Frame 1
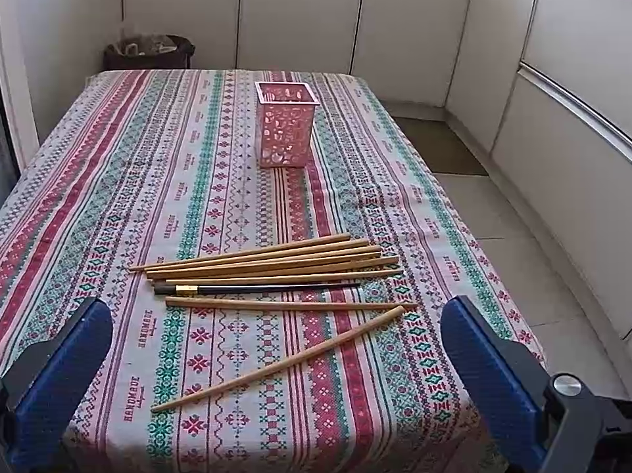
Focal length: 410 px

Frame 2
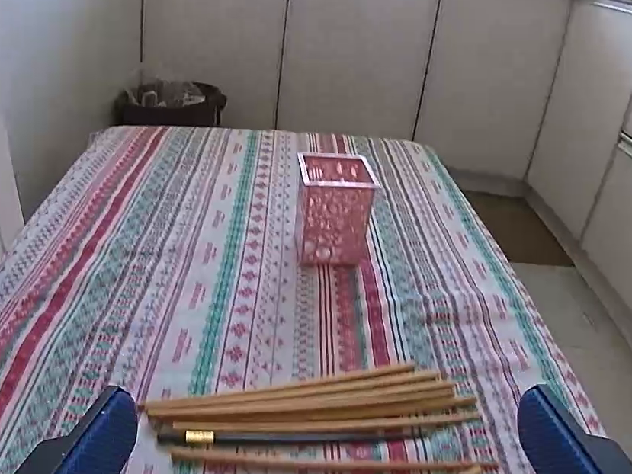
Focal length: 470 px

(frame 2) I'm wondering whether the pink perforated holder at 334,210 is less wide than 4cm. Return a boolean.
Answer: false
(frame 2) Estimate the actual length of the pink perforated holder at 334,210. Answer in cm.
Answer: 13
